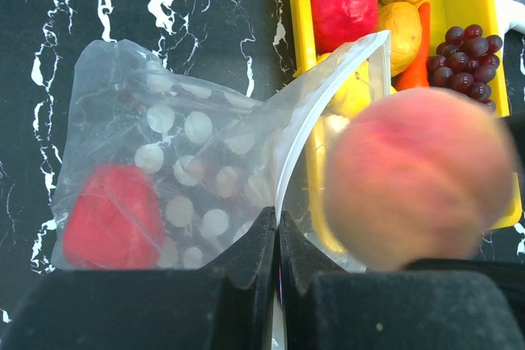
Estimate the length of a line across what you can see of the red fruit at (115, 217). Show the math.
Real size ≈ 7.9 cm
Edges: (69, 217), (160, 217)
Size in pixels = 160 - 69 = 91 px
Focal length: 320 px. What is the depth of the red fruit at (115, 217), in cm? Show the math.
Distance = focal length * real size / size in pixels = 320 * 7.9 / 91 = 27.8 cm
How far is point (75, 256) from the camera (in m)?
0.280
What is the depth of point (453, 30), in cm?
36.5
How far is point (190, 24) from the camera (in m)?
0.329
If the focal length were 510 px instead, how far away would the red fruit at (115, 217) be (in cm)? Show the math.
Distance = focal length * real size / size in pixels = 510 * 7.9 / 91 = 44.3 cm
